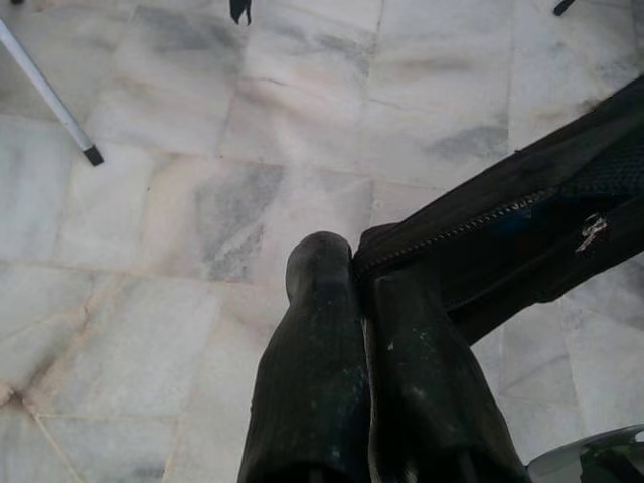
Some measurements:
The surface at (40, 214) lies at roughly 71 cm from the camera.
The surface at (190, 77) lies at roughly 83 cm from the camera.
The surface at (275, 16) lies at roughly 90 cm from the camera.
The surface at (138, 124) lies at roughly 79 cm from the camera.
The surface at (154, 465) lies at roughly 60 cm from the camera.
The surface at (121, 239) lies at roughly 71 cm from the camera.
